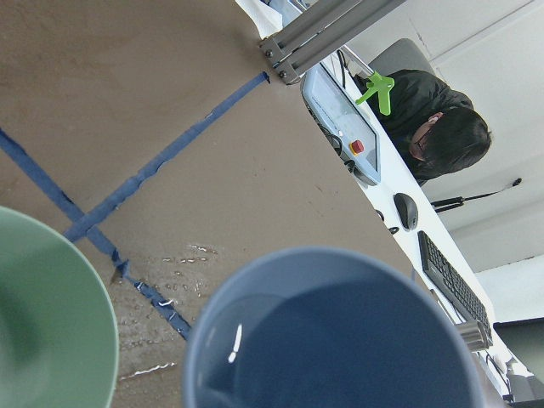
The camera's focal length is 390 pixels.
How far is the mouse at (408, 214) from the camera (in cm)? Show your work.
Real size ≈ 9.6 cm
Edge pixels: (401, 193), (413, 228)
Size in the image = √((413 − 401)² + (228 − 193)²) = 37 px
Depth = focal length × real size / size in the image = 390 × 9.6 / 37 = 101.2 cm
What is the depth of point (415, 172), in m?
1.45
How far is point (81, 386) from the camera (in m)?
0.18
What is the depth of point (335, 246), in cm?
48.3
